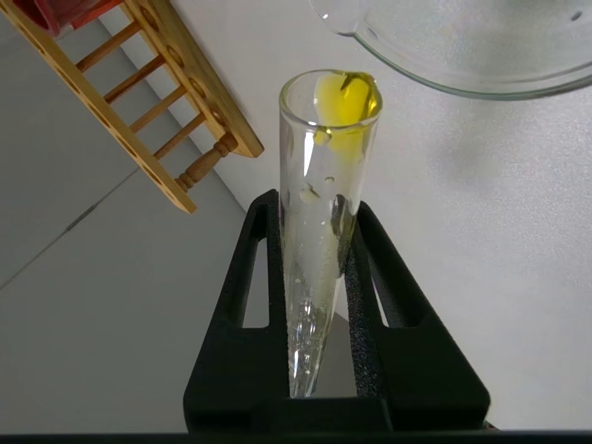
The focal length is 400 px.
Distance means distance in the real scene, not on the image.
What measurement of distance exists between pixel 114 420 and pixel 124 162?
40.0cm

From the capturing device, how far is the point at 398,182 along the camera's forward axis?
0.751 ft

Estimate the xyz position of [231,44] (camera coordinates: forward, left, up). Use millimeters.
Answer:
(250, 41, 113)

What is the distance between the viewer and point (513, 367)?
300 millimetres

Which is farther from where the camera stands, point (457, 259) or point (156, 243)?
point (156, 243)

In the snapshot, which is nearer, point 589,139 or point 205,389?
point 205,389

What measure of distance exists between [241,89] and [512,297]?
8.84 inches

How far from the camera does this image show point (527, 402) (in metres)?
0.33

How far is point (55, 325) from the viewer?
510mm

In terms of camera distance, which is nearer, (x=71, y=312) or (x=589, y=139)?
(x=589, y=139)

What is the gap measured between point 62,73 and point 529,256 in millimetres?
294

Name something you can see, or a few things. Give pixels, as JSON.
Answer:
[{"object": "yellow liquid", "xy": [346, 102]}, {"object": "container", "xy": [503, 61]}]

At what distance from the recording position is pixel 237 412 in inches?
2.60

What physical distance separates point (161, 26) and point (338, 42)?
0.526 feet

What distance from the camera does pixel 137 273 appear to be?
21.93 inches

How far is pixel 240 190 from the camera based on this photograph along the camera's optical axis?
0.55m

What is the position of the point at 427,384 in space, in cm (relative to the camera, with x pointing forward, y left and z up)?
(6.9, -2.2, -2.8)

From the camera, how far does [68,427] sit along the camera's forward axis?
0.56 metres
